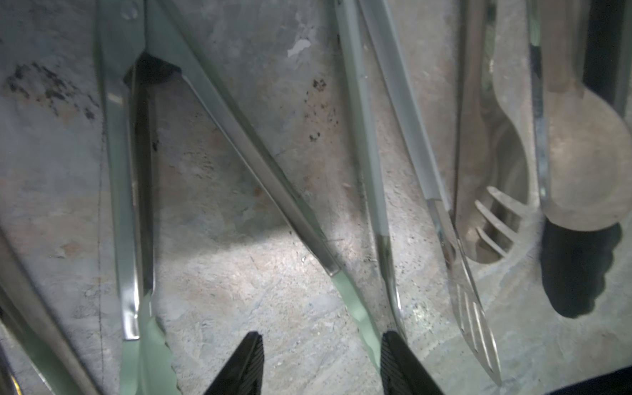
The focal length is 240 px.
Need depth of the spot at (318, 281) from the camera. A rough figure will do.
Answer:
Roughly 146 mm from the viewpoint.
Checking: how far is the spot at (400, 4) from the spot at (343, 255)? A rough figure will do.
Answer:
About 125 mm.
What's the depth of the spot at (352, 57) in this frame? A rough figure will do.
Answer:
It's roughly 118 mm from the lens.
